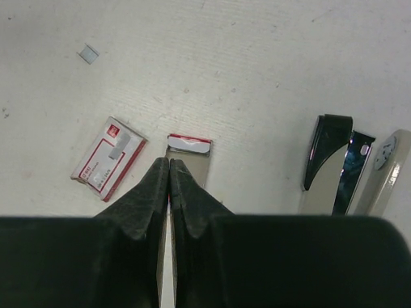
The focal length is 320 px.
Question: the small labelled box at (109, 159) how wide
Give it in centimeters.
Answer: Close to 4.0 cm.

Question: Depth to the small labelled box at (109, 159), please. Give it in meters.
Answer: I'd say 0.284 m.

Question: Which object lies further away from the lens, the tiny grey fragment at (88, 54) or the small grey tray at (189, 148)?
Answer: the tiny grey fragment

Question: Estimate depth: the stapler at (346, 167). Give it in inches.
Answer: 9.3 in, roughly.

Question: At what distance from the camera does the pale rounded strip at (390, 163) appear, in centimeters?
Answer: Depth: 22.5 cm.

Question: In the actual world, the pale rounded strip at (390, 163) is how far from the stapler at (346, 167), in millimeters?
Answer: That's roughly 29 mm.

